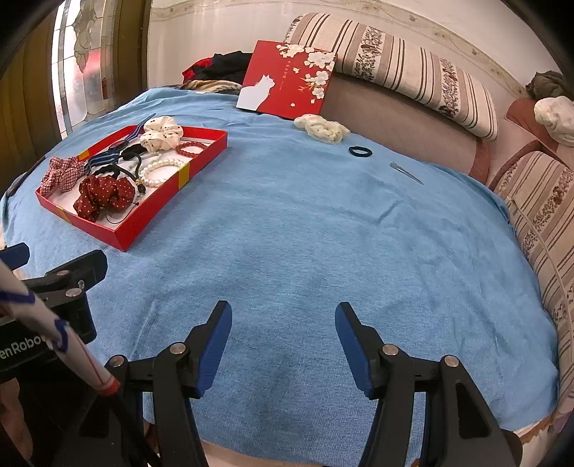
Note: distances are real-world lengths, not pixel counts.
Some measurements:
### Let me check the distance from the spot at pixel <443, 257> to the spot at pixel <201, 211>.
33.3 centimeters

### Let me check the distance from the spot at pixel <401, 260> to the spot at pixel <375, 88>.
57.1 centimeters

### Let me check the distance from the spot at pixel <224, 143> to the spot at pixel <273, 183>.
13.1 centimeters

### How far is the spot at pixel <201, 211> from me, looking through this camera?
24.1 centimeters

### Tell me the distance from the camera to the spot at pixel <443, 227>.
30.8 centimeters

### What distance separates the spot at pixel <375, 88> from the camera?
49.4 centimeters

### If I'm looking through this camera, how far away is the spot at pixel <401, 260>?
24.0 centimeters

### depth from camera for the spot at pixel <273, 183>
30.0 centimeters

